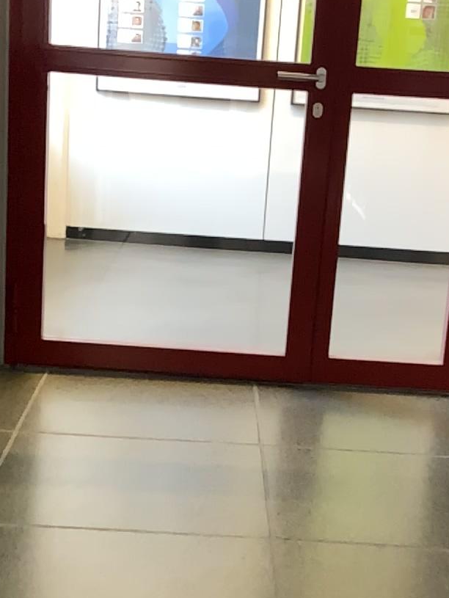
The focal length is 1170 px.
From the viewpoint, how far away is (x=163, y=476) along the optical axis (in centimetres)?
314

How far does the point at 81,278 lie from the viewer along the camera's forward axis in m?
4.83

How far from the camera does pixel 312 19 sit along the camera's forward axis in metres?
3.93

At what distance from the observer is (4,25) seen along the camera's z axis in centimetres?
380

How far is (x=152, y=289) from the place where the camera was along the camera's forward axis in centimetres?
473

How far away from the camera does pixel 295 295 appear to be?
4.06 m

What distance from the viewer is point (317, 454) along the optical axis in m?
3.38

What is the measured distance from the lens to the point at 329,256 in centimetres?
406
